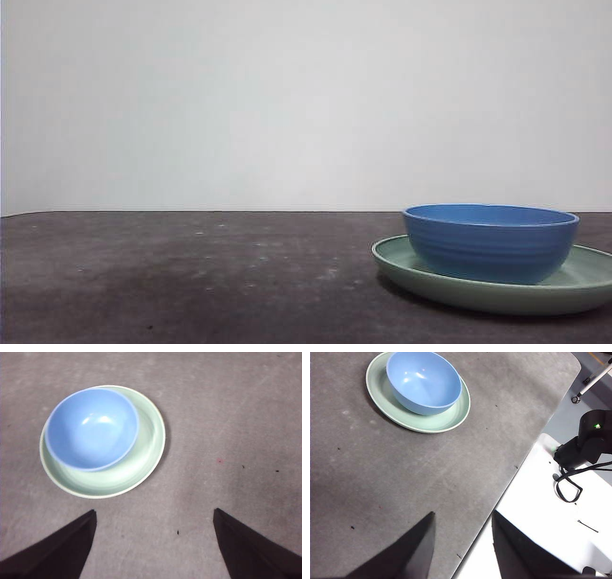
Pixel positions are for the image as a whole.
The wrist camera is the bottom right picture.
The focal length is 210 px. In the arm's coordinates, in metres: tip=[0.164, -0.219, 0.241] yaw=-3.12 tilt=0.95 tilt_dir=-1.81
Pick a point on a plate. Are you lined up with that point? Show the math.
Plate: at (452, 418)
Spot straight below the gripper: (412, 564)
Gap right in the image ≈ 0.044 m
Gap up in the image ≈ 0.271 m
Image right, in the arm's axes = (cos(yaw), sin(yaw)) = (cos(-3.12), sin(-3.12)) = (-1.000, -0.022)
Image up, in the arm's axes = (-sin(yaw), cos(yaw)) = (0.022, -1.000)
Move = gap right * image right + gap up * image up = 0.044 * (-1.000, -0.022) + 0.271 * (0.022, -1.000) = (-0.038, -0.272) m
New position = tip + move = (0.164, -0.219) + (-0.038, -0.272) = (0.126, -0.491) m
Length of the move = sqrt((-0.038)^2 + (-0.272)^2) = 0.275 m
Lined up (within 0.02 m)? 0.275 >= 0.02, so no
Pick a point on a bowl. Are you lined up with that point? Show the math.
Bowl: at (424, 381)
Spot straight below the gripper: (412, 564)
Gap right in the image ≈ -0.022 m, after correcting for the viewing angle (in raw pixels, the point is right of the landing spot)
Gap up in the image ≈ 0.341 m
Image right, in the arm's axes = (cos(yaw), sin(yaw)) = (cos(-3.12), sin(-3.12)) = (-1.000, -0.022)
Image up, in the arm's axes = (-sin(yaw), cos(yaw)) = (0.022, -1.000)
Move = gap right * image right + gap up * image up = -0.022 * (-1.000, -0.022) + 0.341 * (0.022, -1.000) = (0.030, -0.341) m
New position = tip + move = (0.164, -0.219) + (0.030, -0.341) = (0.194, -0.560) m
Length of the move = sqrt(0.030^2 + (-0.341)^2) = 0.342 m
Lined up (within 0.02 m)? 0.342 >= 0.02, so no
